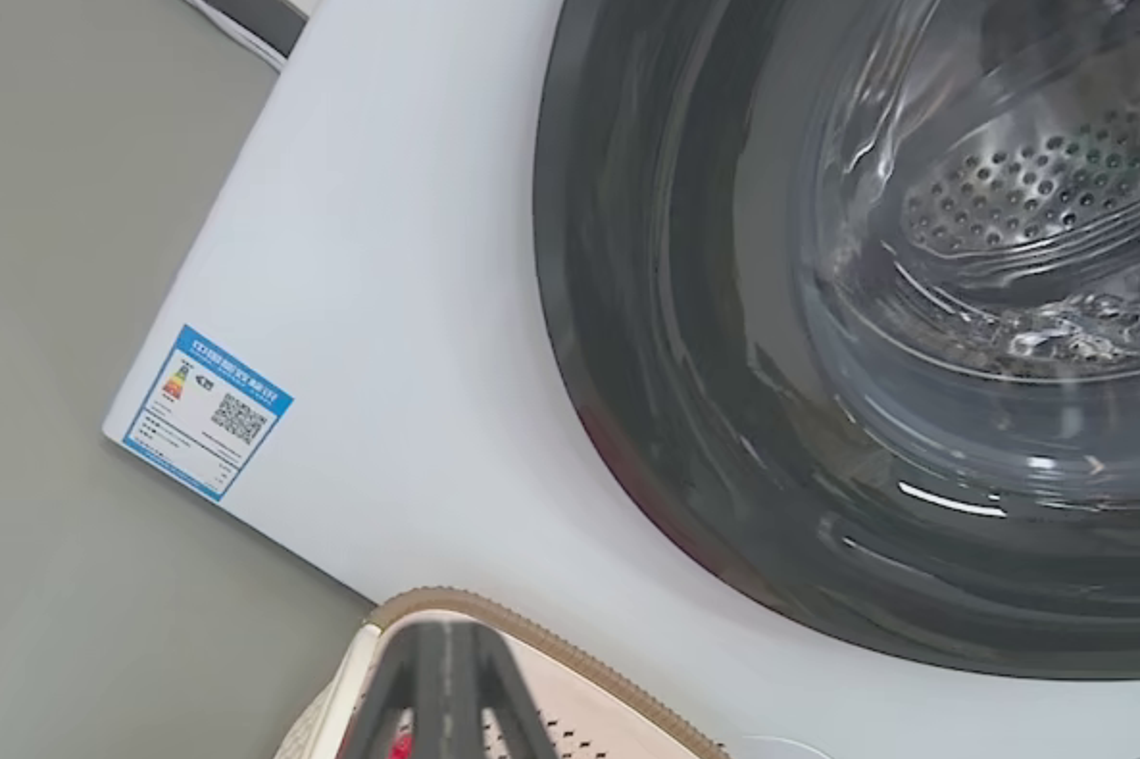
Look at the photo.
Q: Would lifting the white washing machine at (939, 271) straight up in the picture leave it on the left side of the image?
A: no
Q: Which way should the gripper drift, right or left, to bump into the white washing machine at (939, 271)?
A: right
